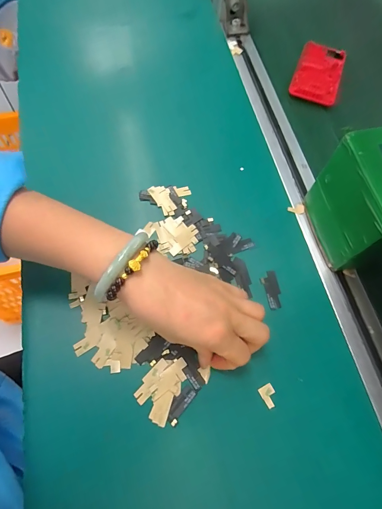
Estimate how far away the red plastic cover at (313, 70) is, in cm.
43.3
